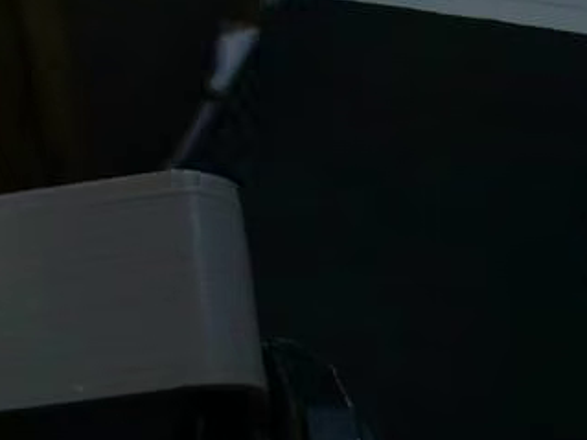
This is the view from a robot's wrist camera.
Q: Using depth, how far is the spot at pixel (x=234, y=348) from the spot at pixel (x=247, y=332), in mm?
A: 5
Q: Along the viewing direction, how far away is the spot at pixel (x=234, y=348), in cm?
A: 7.8
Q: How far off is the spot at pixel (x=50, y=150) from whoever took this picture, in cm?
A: 89.5
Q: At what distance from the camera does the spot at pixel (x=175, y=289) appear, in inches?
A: 3.1
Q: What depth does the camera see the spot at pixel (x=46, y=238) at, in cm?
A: 8.2
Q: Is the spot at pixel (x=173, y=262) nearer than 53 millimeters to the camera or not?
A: No.
